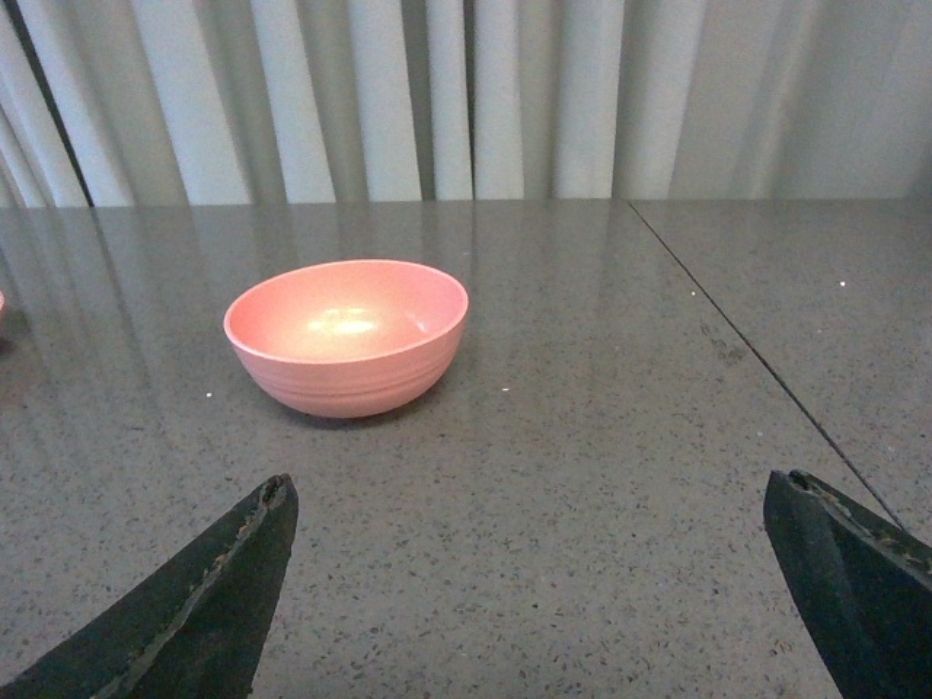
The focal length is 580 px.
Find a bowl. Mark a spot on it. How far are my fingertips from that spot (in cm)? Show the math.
Where the fingertips would meet: at (512, 486), depth ≈ 10.0 cm
Bowl: at (350, 338), depth ≈ 40.2 cm
Forward = object depth − fingertip depth = 40.2 − 10.0 = 30.2 cm
Right of the fingertips ≈ -8.9 cm
Down from the fingertips ≈ -3.5 cm
Distance = √(forward² + right² + down²) = √(30.2² + (-8.9)² + (-3.5)²) = 31.7 cm
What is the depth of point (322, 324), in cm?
39.9
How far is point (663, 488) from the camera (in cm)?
27.8
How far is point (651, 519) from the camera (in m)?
0.260
